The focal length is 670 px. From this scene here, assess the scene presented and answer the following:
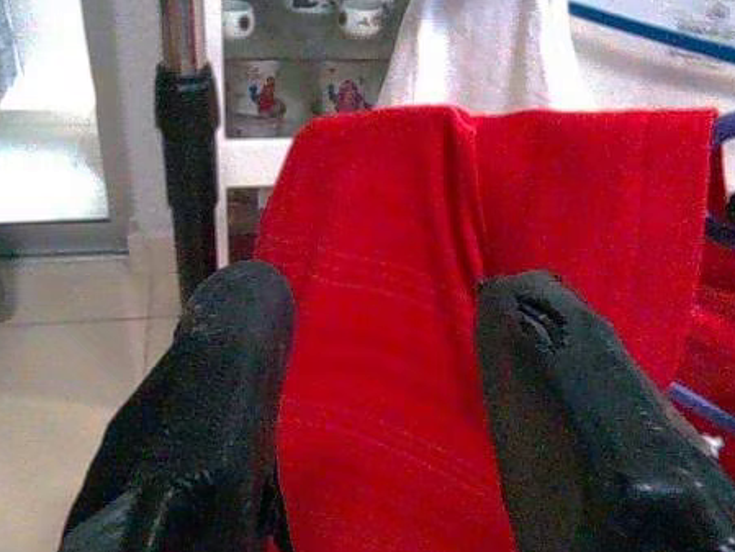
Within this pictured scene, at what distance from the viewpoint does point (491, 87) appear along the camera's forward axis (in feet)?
1.388

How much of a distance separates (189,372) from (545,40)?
1.240 ft

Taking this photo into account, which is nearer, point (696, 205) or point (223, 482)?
point (223, 482)

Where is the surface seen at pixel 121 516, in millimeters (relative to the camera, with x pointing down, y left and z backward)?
(21, 21, -57)

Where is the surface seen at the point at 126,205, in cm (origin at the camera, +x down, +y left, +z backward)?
(-13.2, 45.2, -122.5)

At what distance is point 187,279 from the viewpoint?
35.7cm

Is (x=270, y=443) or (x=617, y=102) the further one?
(x=617, y=102)

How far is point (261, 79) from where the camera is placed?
0.853 metres

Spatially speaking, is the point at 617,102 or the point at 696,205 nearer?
the point at 696,205

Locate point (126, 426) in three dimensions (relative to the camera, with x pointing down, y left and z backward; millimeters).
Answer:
(15, 24, -66)

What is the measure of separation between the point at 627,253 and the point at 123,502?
0.571 ft

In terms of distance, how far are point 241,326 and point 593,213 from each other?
6.08 inches

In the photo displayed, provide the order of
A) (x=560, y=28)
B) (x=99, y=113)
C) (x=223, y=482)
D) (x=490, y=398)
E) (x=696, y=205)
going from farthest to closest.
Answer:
(x=99, y=113), (x=560, y=28), (x=696, y=205), (x=490, y=398), (x=223, y=482)

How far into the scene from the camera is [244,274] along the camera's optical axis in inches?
3.57

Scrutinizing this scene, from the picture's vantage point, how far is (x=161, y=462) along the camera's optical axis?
6.1cm

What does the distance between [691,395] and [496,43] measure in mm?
263

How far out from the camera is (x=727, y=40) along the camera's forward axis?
0.352 meters

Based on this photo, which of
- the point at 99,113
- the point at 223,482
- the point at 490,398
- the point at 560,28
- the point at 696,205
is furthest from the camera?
the point at 99,113

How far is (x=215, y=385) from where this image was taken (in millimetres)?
68

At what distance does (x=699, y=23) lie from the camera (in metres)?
0.356

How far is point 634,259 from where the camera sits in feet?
0.653

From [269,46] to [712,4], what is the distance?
60.3cm

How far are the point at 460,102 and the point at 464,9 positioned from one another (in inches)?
2.28
